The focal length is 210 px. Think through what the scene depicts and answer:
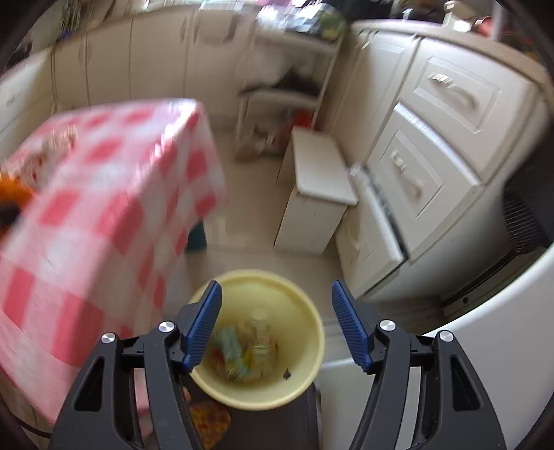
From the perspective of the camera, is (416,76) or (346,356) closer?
(416,76)

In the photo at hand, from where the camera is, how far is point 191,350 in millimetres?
66

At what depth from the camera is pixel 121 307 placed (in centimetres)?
15.8

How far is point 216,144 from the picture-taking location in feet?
3.21

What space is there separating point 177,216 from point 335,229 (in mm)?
450

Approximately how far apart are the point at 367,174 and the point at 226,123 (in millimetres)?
862

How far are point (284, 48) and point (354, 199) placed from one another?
2.295 feet

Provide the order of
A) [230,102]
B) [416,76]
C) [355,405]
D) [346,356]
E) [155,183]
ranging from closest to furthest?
[155,183] → [355,405] → [416,76] → [346,356] → [230,102]

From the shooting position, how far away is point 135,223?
17.8 centimetres

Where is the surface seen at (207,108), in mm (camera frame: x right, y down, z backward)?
(-378, -670, -979)

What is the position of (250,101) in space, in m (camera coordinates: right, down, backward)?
(-0.134, -0.652, -0.915)

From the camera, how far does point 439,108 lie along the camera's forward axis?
269 millimetres

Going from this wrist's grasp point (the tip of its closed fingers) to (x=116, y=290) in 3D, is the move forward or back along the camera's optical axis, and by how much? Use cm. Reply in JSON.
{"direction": "forward", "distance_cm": 2.1}

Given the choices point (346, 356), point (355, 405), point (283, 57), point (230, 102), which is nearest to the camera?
point (355, 405)

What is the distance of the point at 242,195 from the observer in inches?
31.42

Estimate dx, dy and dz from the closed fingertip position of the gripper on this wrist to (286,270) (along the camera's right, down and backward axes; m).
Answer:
(0.027, 0.082, -0.518)

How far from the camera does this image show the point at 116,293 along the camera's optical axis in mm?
150

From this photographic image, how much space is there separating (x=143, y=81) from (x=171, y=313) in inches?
46.41

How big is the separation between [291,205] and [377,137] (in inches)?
12.28

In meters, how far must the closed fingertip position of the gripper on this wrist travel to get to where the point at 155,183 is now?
0.19

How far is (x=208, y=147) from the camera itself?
14.80 inches

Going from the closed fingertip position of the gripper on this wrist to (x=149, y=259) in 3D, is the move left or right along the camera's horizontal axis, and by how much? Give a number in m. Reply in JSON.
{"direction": "left", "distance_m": 0.159}

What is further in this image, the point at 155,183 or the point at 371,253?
the point at 371,253

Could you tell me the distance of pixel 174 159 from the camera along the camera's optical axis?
255 mm

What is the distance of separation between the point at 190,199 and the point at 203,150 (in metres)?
0.10

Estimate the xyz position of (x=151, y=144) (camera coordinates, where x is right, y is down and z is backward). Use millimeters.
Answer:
(-166, -115, -228)

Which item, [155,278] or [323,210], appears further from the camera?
[323,210]
